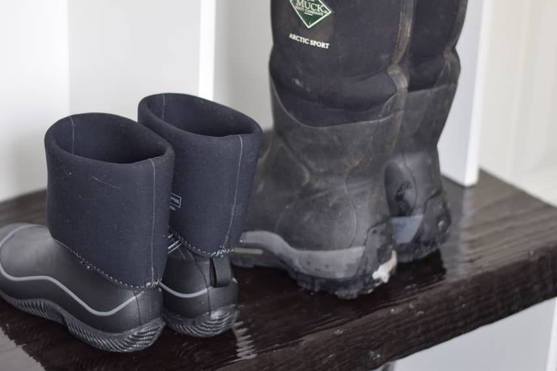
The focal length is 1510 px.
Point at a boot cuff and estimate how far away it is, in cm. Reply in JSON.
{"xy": [110, 194], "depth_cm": 142.5}
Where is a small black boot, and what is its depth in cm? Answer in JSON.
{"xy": [202, 205], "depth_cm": 148.0}
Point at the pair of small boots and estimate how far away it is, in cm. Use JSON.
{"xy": [135, 223], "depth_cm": 143.4}
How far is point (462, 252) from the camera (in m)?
1.770
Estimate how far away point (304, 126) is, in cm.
159.7
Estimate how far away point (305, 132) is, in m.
1.600
